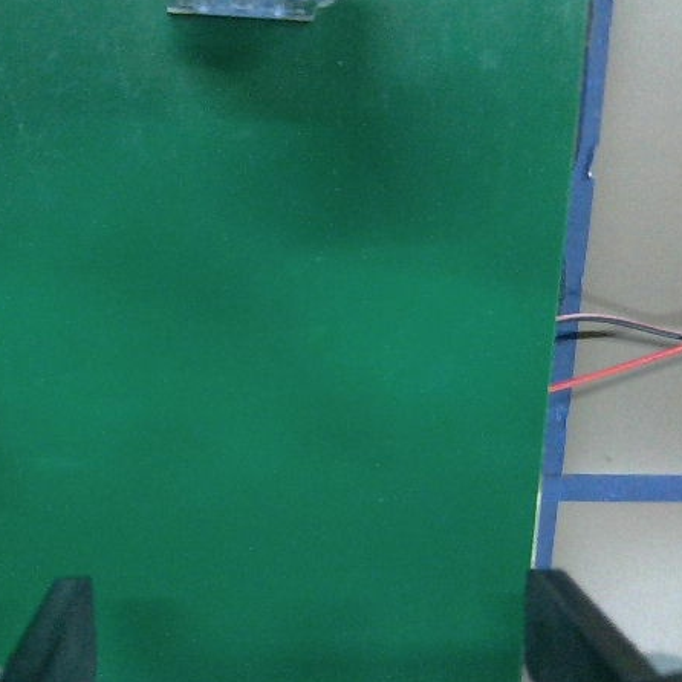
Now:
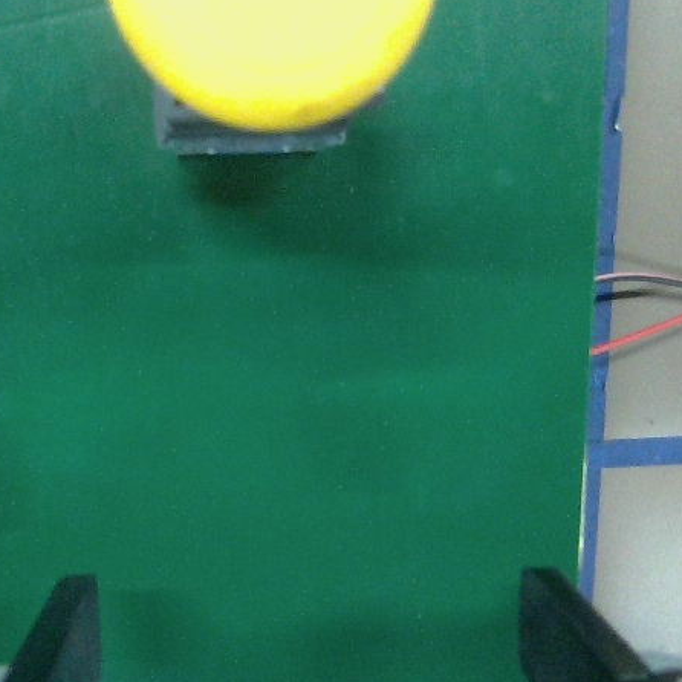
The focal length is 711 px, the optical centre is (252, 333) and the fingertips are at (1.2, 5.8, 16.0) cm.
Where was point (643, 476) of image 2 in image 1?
[598, 511]
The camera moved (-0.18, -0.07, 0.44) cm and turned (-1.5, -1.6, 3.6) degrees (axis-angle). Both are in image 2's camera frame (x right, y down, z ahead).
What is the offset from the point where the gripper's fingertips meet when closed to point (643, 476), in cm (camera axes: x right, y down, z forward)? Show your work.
Match in image 1: (598, 511)
Lens distortion: small
With the camera's turn undone = (598, 511) rotated by (1.5, 1.6, -3.6) degrees = (631, 471)
Parallax in x = 631 - 643 = -12 px
Pixels from centre = 631 - 252 = 379 px
Depth = (focal length * move right - pixels from centre * move ahead) / parallax = (711 * (-0.18) - 379 * 0.44) / (-12) = (-127.98 - 166.76) / (-12) = -294.74 / (-12) = 24.6 cm
Right of the camera = (x - centre x) * depth / focal length = (643 - 252) * 24.6 / 711 = 13.5 cm
Down from the camera = (y - centre y) * depth / focal length = (476 - 333) * 24.6 / 711 = 4.9 cm
From the fingertips = (right, down, depth) - fingertips = (13.5, 4.9, 24.6) - (1.2, 5.8, 16.0) = (12.3, -0.9, 8.6) cm
Between the fingers? no
